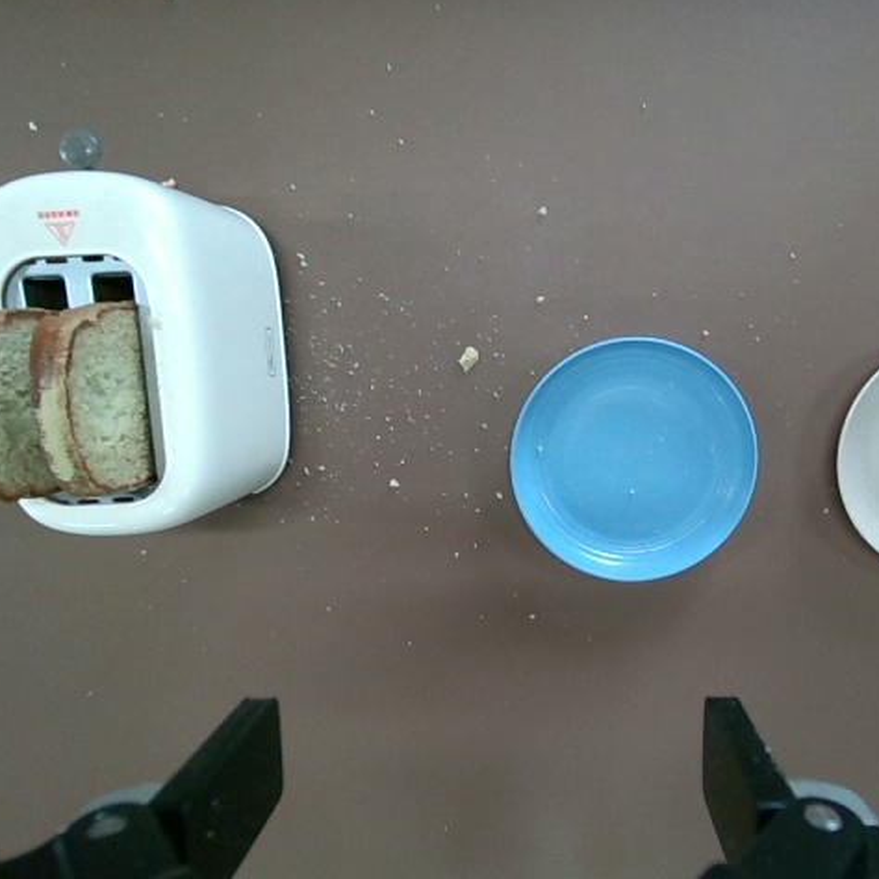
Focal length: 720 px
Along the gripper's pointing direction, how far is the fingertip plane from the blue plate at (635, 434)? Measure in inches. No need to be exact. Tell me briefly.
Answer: 17 inches forward.
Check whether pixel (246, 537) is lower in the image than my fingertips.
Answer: No.
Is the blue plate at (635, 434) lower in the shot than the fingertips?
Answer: No.
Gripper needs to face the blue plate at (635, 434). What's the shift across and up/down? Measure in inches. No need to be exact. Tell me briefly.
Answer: 3 inches right and 1 inch up in the gripper frame.
